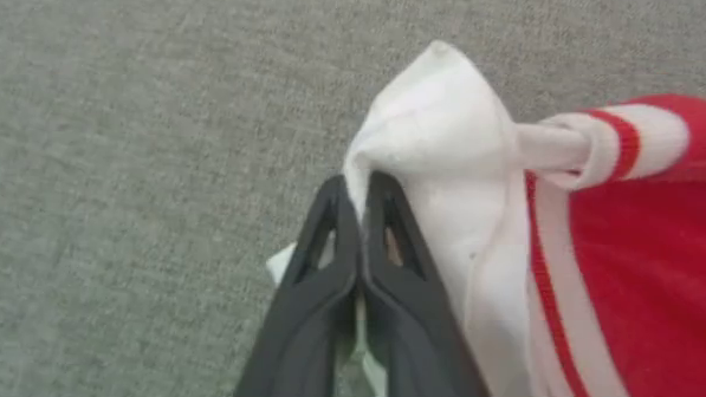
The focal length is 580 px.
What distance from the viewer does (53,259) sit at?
0.13 meters

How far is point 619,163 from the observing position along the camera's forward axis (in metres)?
0.12

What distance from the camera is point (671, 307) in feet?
0.41

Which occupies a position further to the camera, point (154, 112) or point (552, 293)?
point (154, 112)

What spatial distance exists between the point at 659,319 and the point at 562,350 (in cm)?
2.5

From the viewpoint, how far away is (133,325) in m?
0.13

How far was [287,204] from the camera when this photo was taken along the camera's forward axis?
0.454 feet

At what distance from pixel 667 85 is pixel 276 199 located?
115mm

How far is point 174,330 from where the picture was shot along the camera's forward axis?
0.13 m

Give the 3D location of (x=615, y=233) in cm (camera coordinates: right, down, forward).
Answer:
(5.9, 0.8, 13.1)

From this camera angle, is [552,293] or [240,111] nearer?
[552,293]

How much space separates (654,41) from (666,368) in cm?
9.8

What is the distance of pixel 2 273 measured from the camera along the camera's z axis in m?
0.13

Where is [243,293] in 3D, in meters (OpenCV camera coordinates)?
(-0.023, 0.020, 0.131)

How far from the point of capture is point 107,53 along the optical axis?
0.15m

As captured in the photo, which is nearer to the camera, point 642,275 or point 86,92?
point 642,275

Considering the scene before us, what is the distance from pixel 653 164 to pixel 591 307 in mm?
33
